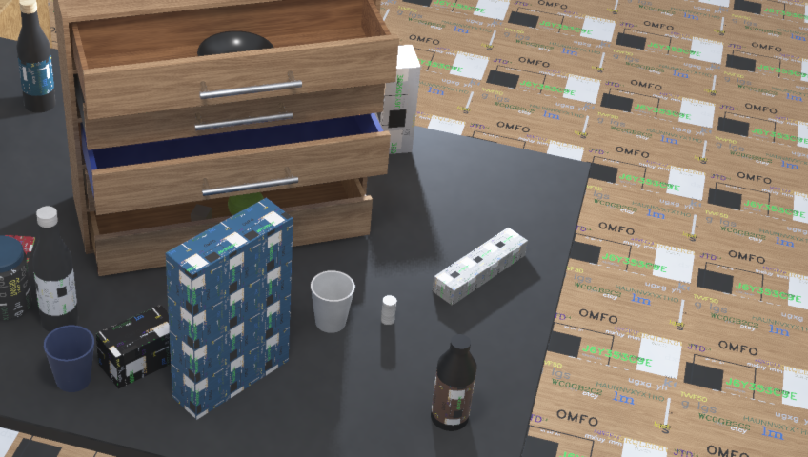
Distance of the box at (230, 306) from the lens?
Answer: The depth is 204 cm.
What's the distance from my viewpoint to the bottle at (53, 274)?
Answer: Somewhere near 217 cm.
In this picture, how far from the camera is pixel (449, 450)?
Answer: About 213 cm.
